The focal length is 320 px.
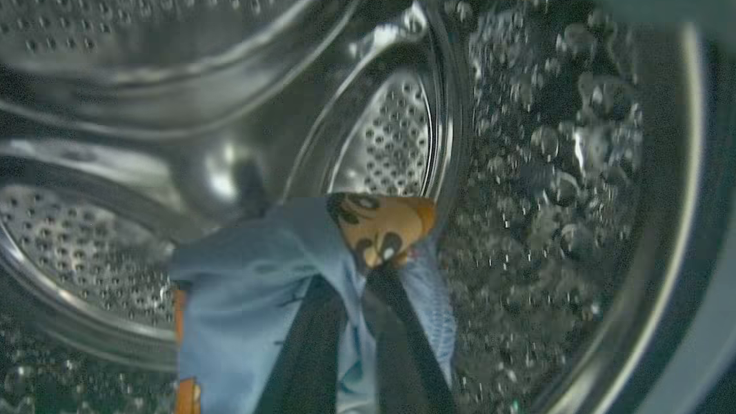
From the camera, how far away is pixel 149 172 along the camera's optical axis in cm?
30.0

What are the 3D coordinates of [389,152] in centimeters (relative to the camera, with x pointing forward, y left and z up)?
(35.0, -2.3, 6.0)

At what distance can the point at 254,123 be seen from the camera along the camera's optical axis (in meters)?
0.303

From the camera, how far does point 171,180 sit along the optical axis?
30.8 cm

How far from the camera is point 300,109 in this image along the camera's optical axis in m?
0.305

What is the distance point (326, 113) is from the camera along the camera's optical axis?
1.023 ft

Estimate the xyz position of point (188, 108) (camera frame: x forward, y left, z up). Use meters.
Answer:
(0.284, 0.164, 0.090)

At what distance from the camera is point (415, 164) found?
358mm

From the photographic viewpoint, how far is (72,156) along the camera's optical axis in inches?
10.70

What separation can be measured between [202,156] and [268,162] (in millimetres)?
63

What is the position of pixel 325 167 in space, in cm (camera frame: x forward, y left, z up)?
(33.7, 4.6, 4.1)

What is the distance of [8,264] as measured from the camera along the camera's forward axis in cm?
26.3

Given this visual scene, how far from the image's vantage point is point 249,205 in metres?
0.329

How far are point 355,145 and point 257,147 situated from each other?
9.9 centimetres
